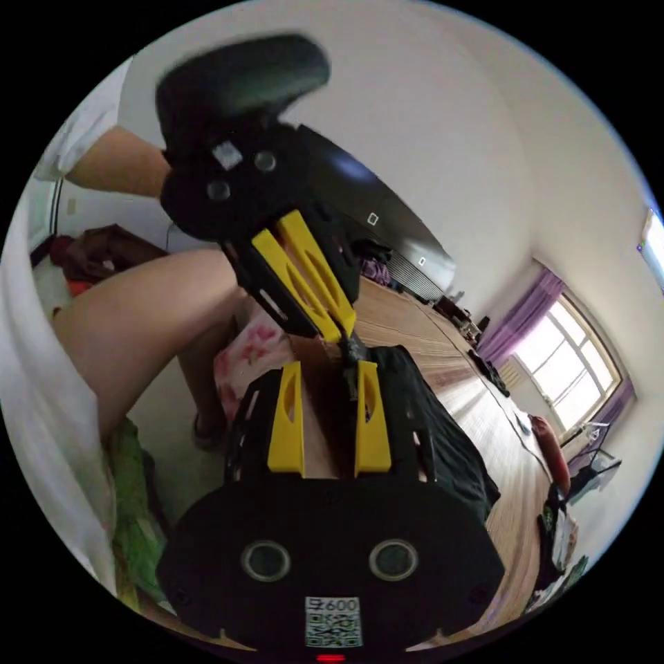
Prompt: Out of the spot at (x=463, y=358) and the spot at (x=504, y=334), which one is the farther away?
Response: The spot at (x=504, y=334).

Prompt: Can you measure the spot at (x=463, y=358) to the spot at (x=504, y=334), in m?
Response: 3.94 metres.

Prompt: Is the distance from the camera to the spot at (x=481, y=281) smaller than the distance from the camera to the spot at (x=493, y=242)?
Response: No.

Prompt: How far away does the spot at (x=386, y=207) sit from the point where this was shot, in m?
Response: 1.34 metres.

